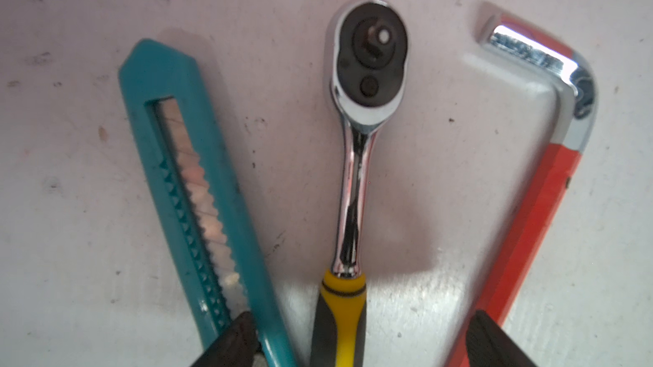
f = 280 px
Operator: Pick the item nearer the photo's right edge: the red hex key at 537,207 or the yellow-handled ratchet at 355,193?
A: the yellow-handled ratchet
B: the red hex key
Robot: B: the red hex key
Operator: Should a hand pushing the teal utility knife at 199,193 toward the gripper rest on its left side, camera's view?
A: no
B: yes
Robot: B: yes
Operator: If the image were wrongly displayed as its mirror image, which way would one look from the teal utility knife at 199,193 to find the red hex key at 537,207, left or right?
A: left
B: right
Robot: A: left
